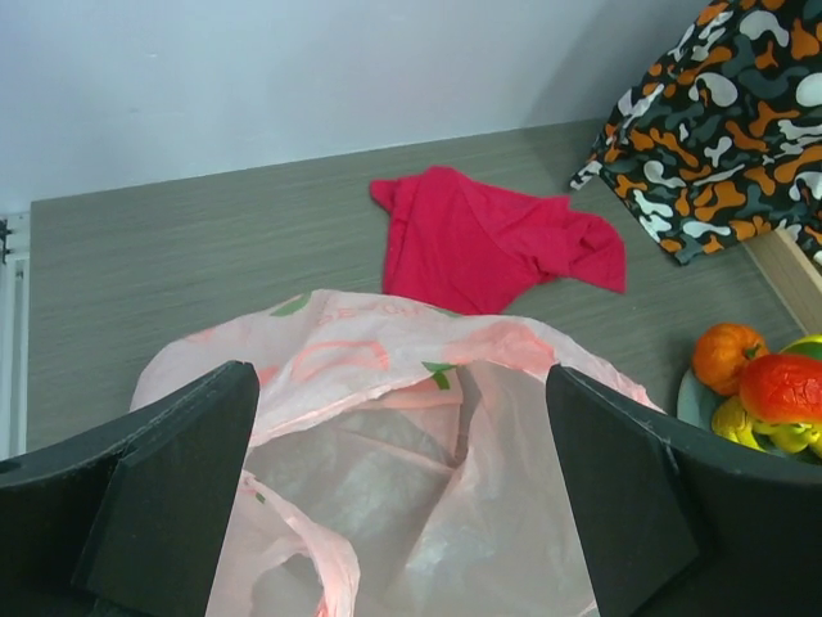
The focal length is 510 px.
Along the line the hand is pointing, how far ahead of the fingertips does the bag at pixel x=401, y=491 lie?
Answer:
9.8 centimeters
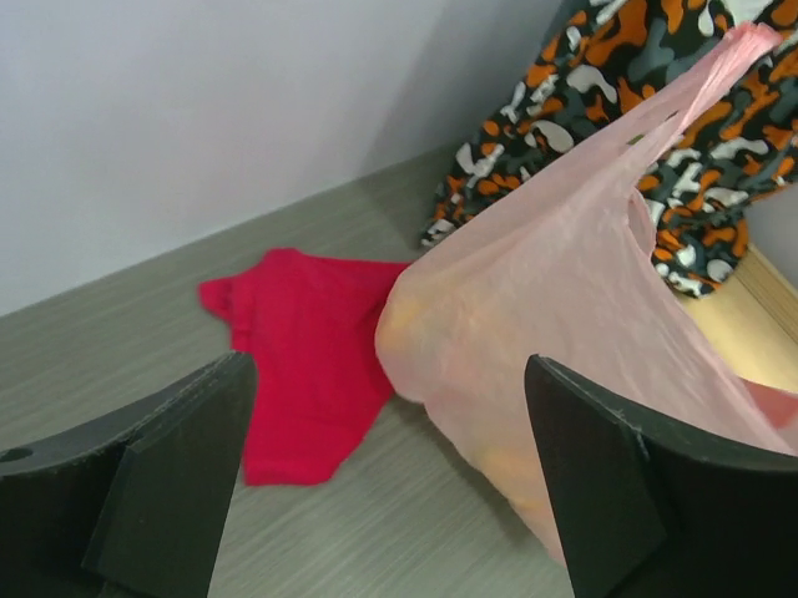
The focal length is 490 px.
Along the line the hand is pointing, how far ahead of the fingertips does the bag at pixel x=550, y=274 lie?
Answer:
13.2 centimeters
